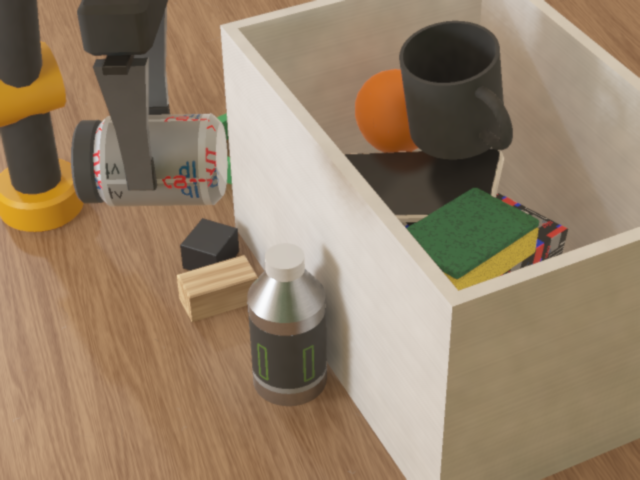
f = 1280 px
**Question:** distance from camera to the jar near (174, 155)?
**Answer:** The jar near (174, 155) has a depth from the camera of 82.8 centimeters.

**Question:** Give the depth of the block near (209, 245) relative to the camera.
**Answer:** The block near (209, 245) sits 114.7 centimeters from the camera.

**Question:** So how far is the jar near (174, 155) from the surface at (310, 270)?
**Answer:** From the jar near (174, 155) to the surface at (310, 270) it is 24.5 centimeters.

**Question:** From this vantage point, how far off is the surface at (192, 43)?
**Answer:** The scene depth at the surface at (192, 43) is 146.0 centimeters.

